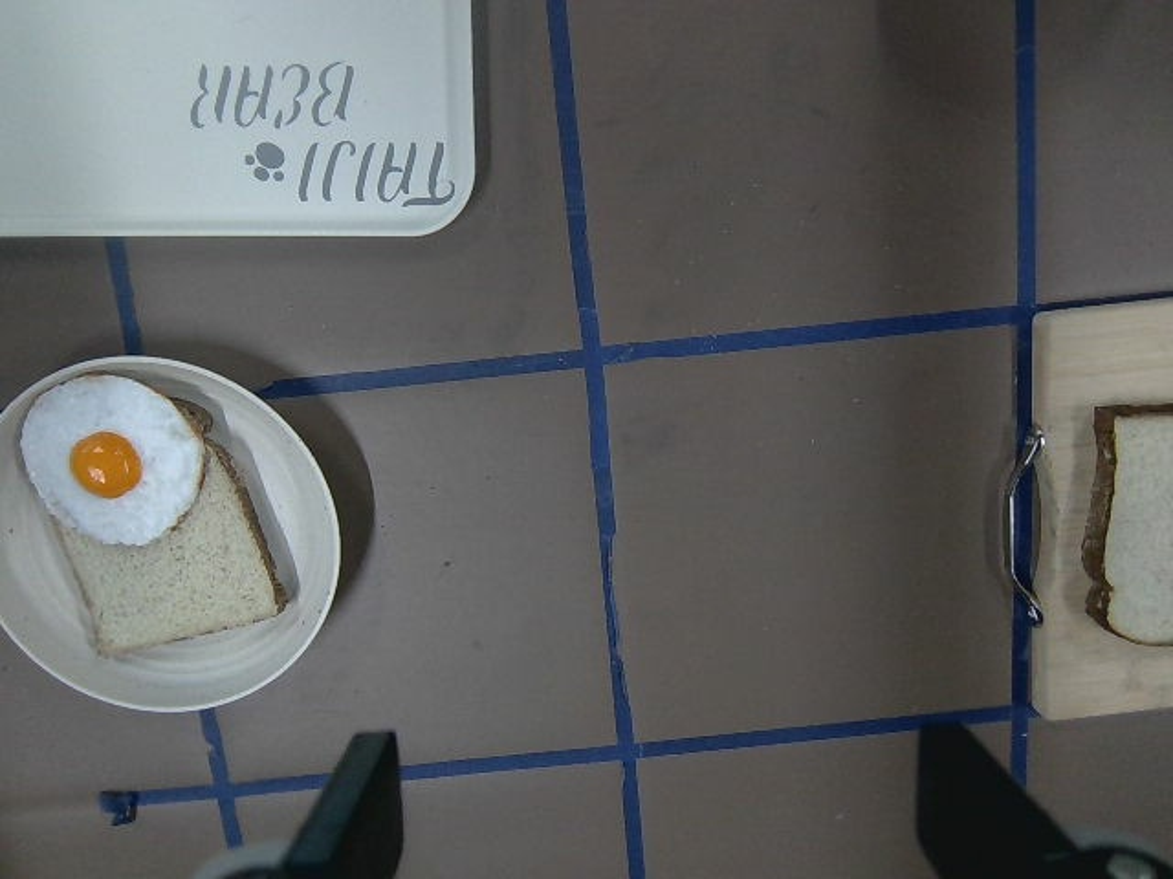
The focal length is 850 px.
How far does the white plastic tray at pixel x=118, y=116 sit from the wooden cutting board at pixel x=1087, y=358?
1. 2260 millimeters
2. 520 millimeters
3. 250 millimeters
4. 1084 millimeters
2. 520 millimeters
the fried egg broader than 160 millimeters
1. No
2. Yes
1. No
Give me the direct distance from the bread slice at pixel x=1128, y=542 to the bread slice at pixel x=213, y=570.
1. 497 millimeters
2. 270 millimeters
1. 497 millimeters
